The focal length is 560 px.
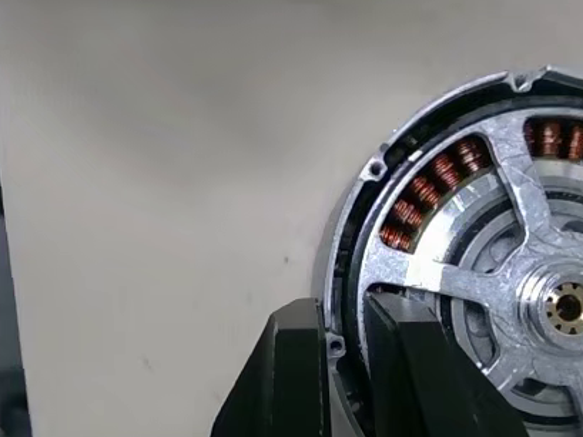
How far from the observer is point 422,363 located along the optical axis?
0.240ft

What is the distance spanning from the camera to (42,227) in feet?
0.419

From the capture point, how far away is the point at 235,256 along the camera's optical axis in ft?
0.443

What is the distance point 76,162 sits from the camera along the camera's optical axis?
0.426 feet

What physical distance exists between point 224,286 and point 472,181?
61 millimetres

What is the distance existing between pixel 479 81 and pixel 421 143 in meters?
0.019

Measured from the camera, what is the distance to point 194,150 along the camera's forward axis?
0.135 metres

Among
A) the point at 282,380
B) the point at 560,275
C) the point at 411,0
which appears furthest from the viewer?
the point at 411,0

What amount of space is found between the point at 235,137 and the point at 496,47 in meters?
0.073

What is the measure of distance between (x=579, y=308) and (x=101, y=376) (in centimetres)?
10.6

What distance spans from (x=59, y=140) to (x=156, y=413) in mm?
68

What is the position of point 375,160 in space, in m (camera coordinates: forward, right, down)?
(0.119, 0.018, -0.012)

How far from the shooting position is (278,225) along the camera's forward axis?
0.137 meters

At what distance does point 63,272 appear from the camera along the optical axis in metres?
0.128

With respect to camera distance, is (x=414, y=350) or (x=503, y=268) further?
(x=503, y=268)

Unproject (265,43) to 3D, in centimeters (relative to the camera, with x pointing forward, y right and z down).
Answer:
(13.9, -0.6, -4.3)

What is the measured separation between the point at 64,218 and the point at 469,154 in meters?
0.092

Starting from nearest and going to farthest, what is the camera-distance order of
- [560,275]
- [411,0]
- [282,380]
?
[282,380] < [560,275] < [411,0]

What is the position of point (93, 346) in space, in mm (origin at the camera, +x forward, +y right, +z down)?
(129, -47, 30)

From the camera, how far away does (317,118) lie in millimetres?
140

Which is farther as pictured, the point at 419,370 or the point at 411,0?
the point at 411,0

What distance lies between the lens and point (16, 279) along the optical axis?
12.6 cm

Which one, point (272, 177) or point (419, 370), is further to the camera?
point (272, 177)
